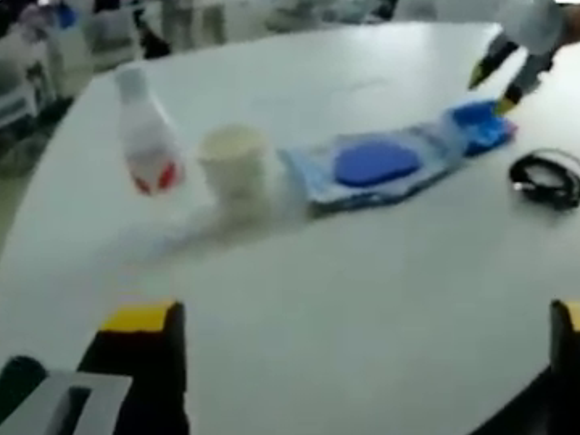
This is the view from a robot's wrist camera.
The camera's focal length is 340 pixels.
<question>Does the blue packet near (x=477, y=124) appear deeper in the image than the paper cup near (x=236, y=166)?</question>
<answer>Yes.</answer>
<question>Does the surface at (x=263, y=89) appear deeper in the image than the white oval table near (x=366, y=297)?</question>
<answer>Yes.</answer>
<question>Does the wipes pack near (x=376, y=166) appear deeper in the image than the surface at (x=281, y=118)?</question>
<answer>No.</answer>
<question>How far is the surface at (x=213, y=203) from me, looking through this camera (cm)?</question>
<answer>~38.4 centimeters.</answer>
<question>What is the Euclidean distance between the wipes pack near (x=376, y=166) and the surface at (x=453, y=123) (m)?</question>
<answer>~0.134 meters.</answer>
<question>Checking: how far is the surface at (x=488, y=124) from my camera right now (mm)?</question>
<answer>~433 millimeters.</answer>
